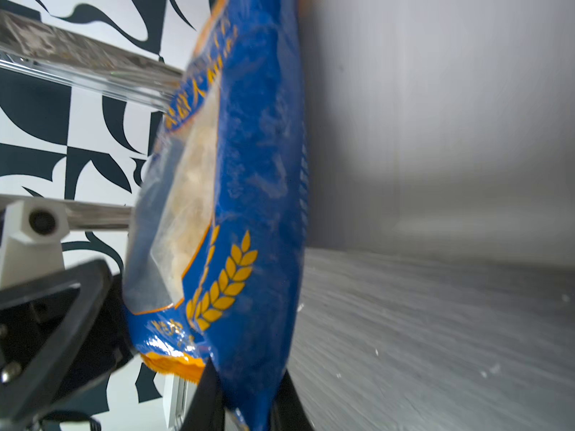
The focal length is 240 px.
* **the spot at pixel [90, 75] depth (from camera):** 229 mm.
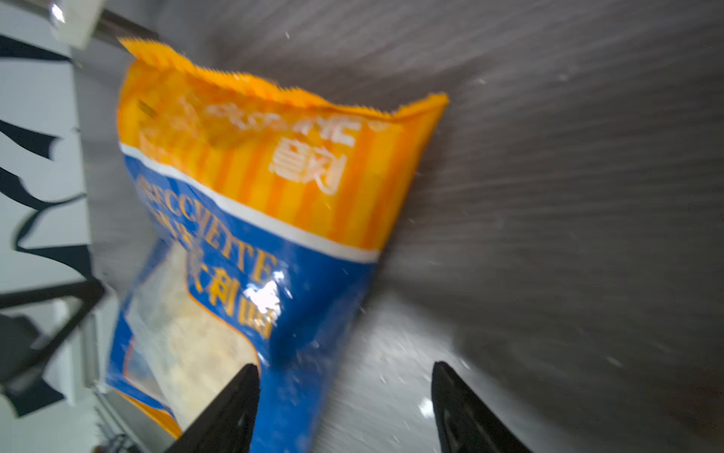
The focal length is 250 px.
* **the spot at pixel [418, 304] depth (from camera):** 114 mm.
